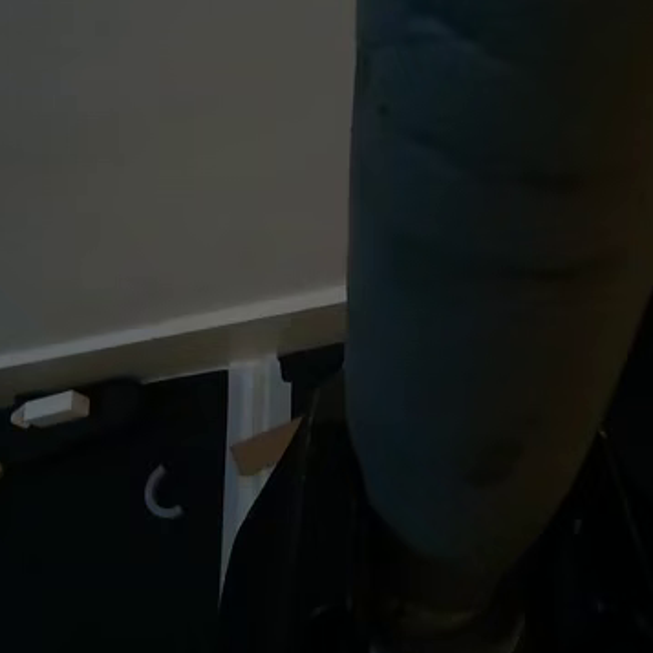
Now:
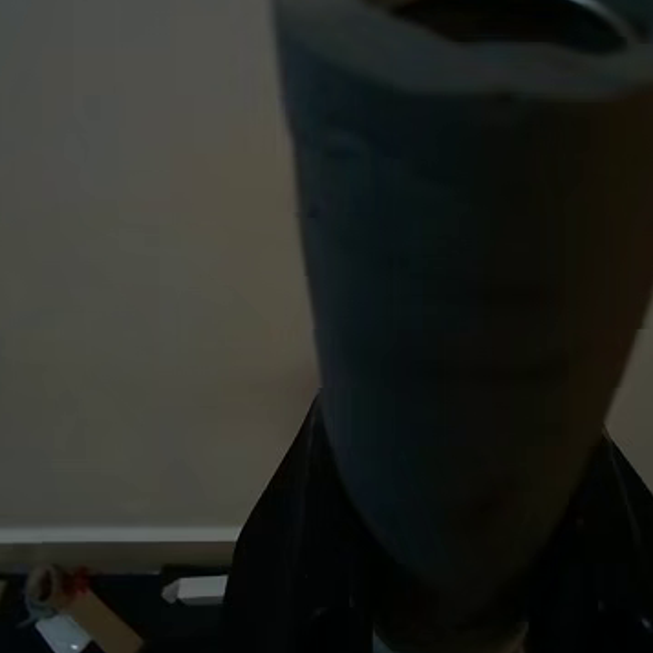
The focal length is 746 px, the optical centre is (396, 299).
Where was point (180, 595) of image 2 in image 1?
[27, 416]
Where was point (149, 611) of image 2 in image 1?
[6, 440]
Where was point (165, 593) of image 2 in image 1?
[14, 417]
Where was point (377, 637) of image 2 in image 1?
on the gripper
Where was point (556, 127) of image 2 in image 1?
on the gripper
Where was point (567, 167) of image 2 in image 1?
on the gripper
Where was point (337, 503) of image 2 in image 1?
on the gripper
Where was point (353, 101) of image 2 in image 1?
on the gripper
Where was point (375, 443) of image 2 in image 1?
on the gripper
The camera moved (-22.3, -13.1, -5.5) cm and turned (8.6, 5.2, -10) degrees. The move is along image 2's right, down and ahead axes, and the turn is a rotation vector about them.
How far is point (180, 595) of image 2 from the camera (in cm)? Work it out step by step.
Match in image 1: (27, 416)
Lens distortion: small
With the camera's turn undone = (27, 416) rotated by (-8.6, -5.2, 10) degrees = (-101, 465)
Shift in x = -101 - 180 = -281 px
Pixels from centre = -101 - 396 = -497 px
Depth = (focal length * move right - pixels from centre * move ahead) / shift = (746 * (-22.3) - (-497) * (-5.5)) / (-281) = (-16635.8 - 2733.5) / (-281) = -19369.3 / (-281) = 68.9 cm
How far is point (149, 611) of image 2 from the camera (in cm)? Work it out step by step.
Match in image 1: (6, 440)
Lens distortion: small
With the camera's turn undone = (6, 440) rotated by (-8.6, -5.2, 10) degrees = (-131, 487)
Shift in x = -131 - 149 = -280 px
Pixels from centre = -131 - 396 = -527 px
Depth = (focal length * move right - pixels from centre * move ahead) / shift = (746 * (-22.3) - (-527) * (-5.5)) / (-280) = (-16635.8 - 2898.5) / (-280) = -19534.3 / (-280) = 69.8 cm
